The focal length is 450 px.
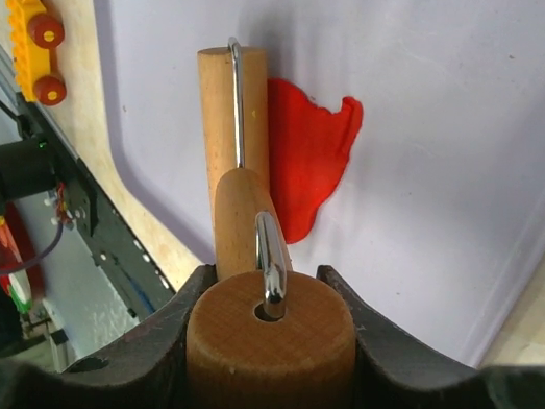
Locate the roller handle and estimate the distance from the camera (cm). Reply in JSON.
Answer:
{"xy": [270, 364], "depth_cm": 7.5}

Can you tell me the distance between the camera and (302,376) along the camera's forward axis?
74 mm

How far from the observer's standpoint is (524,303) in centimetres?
15.6

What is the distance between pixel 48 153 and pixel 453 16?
480mm

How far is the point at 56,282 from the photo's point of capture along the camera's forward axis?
0.772m

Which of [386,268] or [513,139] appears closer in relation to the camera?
[513,139]

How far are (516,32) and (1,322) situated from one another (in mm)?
3222

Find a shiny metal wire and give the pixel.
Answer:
(267,255)

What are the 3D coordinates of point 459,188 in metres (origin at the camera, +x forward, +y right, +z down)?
(0.162, 0.068, -0.006)

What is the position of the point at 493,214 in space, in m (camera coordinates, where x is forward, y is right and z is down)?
(0.155, 0.077, 0.003)

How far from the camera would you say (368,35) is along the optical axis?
170mm

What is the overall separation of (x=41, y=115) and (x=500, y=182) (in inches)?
20.72

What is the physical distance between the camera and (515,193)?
14.7cm

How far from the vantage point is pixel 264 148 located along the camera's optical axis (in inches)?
8.24

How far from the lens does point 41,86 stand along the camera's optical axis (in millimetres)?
433

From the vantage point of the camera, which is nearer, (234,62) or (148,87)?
(234,62)

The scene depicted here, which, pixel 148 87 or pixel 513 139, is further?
pixel 148 87

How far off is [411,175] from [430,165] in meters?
0.010

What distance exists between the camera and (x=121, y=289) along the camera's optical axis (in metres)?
0.506
